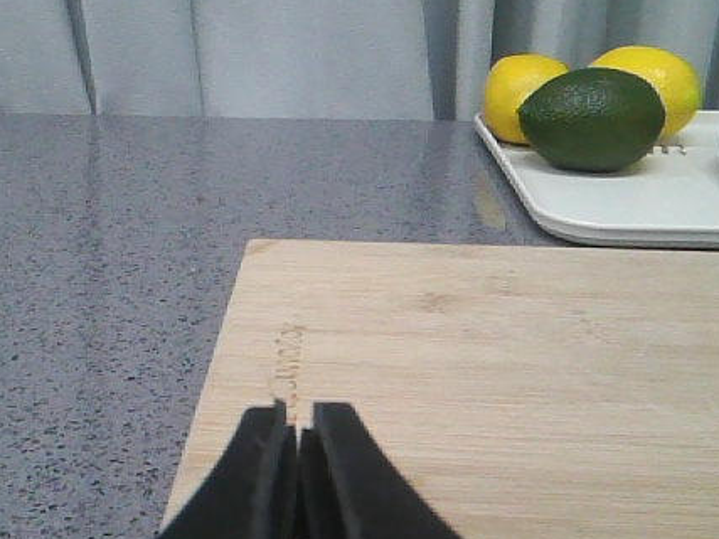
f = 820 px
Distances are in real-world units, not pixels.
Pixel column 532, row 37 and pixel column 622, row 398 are 48 cm apart.
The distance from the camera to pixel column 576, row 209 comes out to 47 cm.
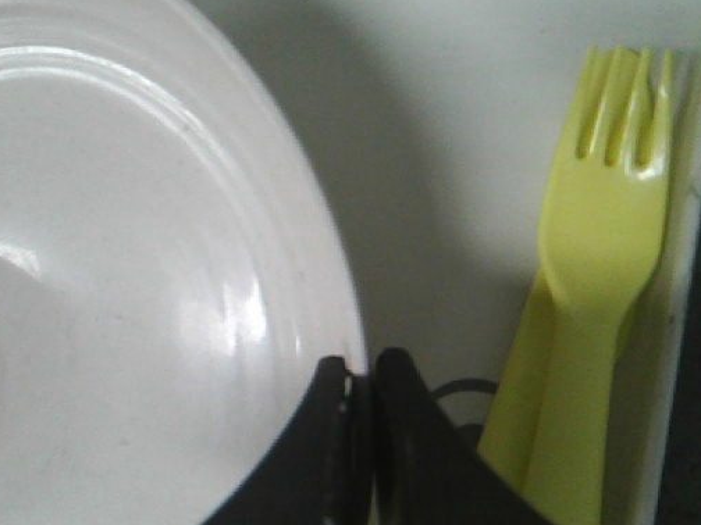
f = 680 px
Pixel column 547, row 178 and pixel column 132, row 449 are 12 cm apart.
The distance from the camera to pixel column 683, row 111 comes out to 15 cm.
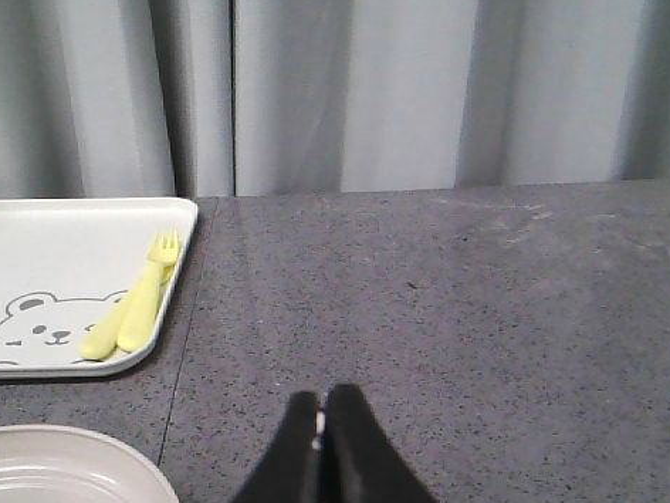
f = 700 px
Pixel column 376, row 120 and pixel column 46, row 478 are 47 cm apart.
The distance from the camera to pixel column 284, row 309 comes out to 52 cm.
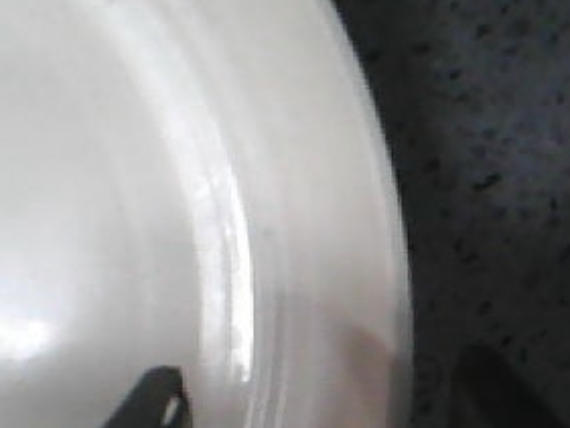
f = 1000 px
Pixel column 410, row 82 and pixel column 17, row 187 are 6 cm apart.
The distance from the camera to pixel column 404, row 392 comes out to 14 cm.
